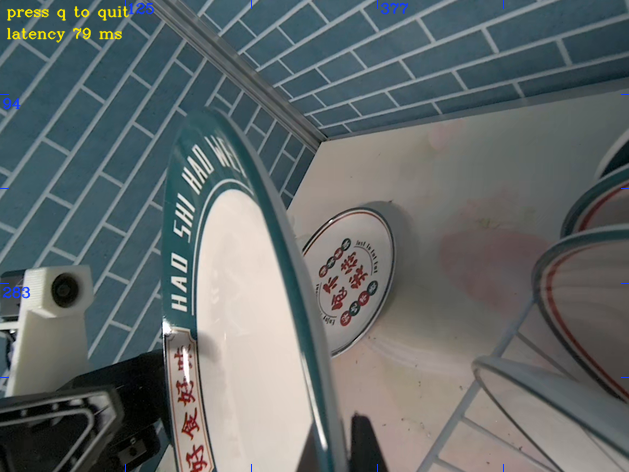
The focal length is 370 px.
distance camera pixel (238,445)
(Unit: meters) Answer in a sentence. Along the camera's viewing axis, pixel (238,445) is 0.187 metres out.
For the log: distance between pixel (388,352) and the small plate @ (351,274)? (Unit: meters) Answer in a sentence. From pixel (388,352) to the small plate @ (351,274) it is 0.124 metres.
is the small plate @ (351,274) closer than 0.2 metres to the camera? No
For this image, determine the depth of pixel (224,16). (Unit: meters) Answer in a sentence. From the lens, pixel (224,16) is about 0.603 metres away.
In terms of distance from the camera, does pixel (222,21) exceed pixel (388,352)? Yes
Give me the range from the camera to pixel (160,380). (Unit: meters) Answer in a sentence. Relative to the camera, pixel (160,380) sits at a depth of 0.259 metres.
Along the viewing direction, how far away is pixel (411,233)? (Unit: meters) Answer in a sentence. Seen from the camera, pixel (411,233) lies at a depth of 0.451 metres.
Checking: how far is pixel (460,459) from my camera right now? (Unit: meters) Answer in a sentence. Judging by eye, pixel (460,459) is 0.295 metres from the camera.
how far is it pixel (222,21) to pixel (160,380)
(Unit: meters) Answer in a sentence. The segment joining pixel (222,21) and pixel (160,380) has a length of 0.563 metres.
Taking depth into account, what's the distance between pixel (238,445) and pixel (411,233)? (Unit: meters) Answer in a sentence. Between pixel (238,445) and pixel (411,233), the distance is 0.325 metres.
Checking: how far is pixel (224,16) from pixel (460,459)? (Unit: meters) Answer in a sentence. Pixel (224,16) and pixel (460,459) are 0.649 metres apart.
